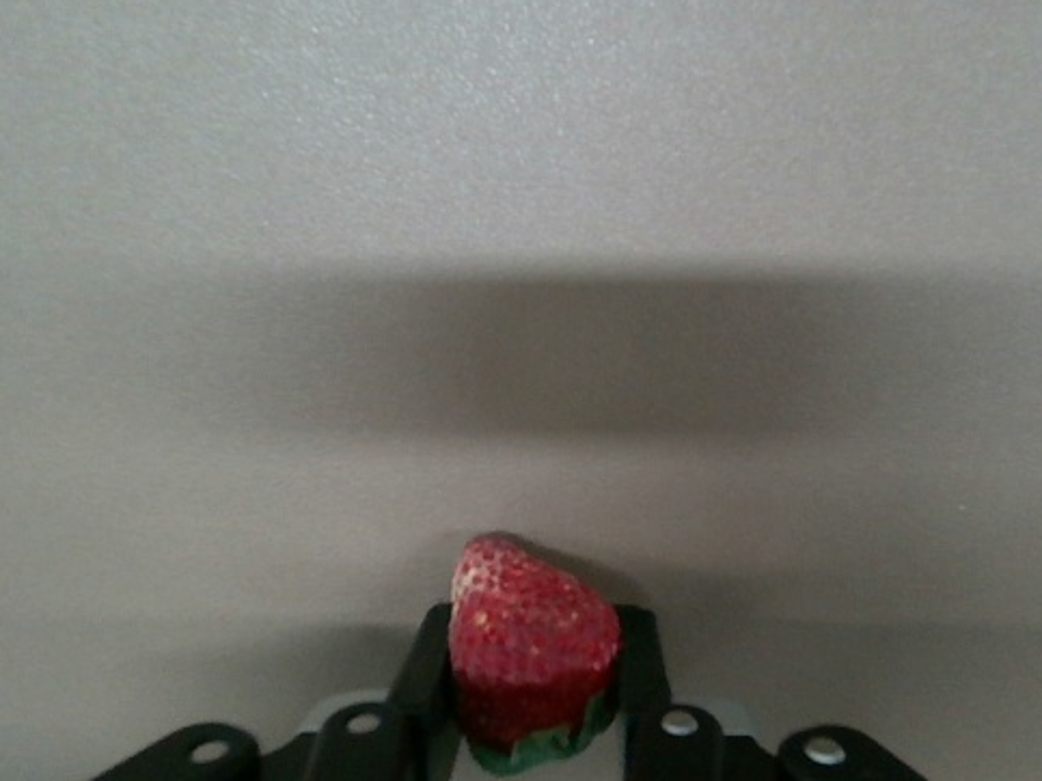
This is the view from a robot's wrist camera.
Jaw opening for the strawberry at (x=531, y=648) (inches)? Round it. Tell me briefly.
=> In reality, the strawberry at (x=531, y=648) is 1 inch wide.
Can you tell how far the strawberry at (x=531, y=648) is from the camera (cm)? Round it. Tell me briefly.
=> The estimated depth of the strawberry at (x=531, y=648) from the camera is 13 centimetres.
